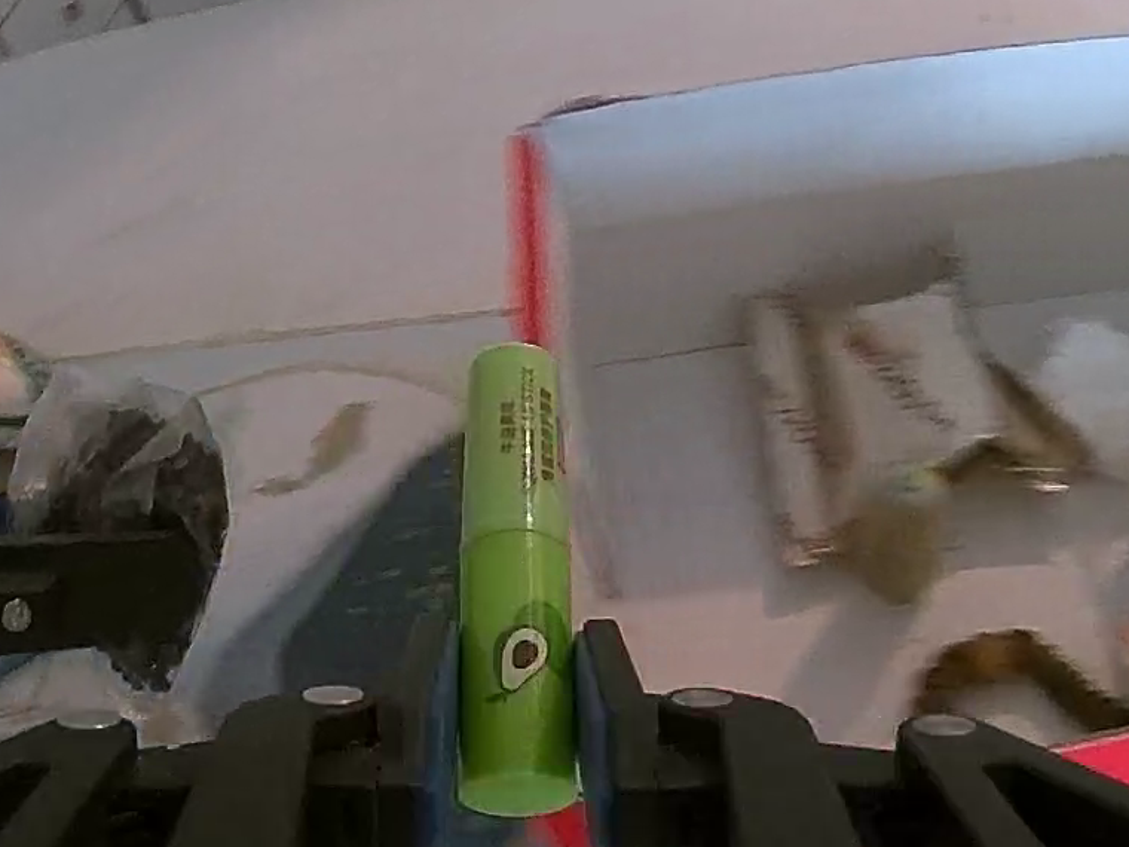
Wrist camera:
the green tube @ [511, 529] span across:
1.5cm
camera range to the green tube @ [511, 529]:
15.1cm
